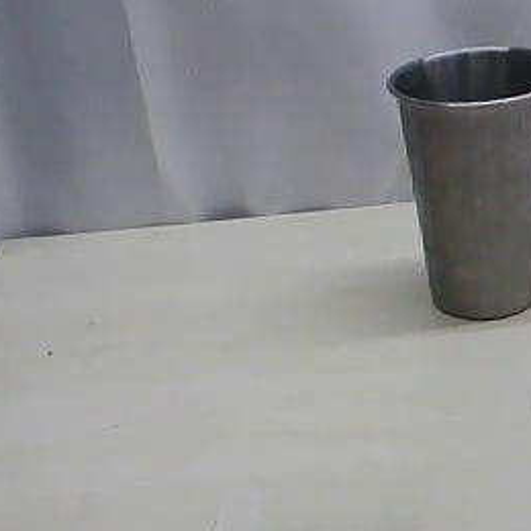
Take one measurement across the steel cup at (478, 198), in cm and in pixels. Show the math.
Physical size ≈ 14.5 cm
Edges: (478, 47), (478, 319)
Apparent size = 319 − 47 = 272 px
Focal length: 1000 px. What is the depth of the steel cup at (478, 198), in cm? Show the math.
Distance from the camera = focal length × physical size / apparent size = 1000 × 14.5 / 272 = 53.3 cm
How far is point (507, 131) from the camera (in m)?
0.474
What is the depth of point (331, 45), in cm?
63.1
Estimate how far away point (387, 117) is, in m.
0.657
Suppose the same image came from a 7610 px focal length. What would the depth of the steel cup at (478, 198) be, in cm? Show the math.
Distance from the camera = focal length × physical size / apparent size = 7610 × 14.5 / 272 = 405.7 cm
